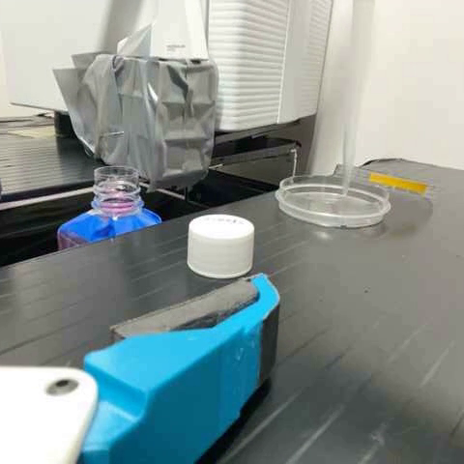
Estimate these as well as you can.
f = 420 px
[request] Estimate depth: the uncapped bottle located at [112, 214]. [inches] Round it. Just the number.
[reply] 12
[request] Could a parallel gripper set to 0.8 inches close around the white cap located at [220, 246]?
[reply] Nope.
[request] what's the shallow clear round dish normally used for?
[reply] growing cell or microbe cultures
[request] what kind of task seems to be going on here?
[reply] lab work, handling liquid samples
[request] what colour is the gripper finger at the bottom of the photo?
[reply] bright blue with a dark grey pad
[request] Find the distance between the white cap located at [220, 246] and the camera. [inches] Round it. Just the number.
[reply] 9
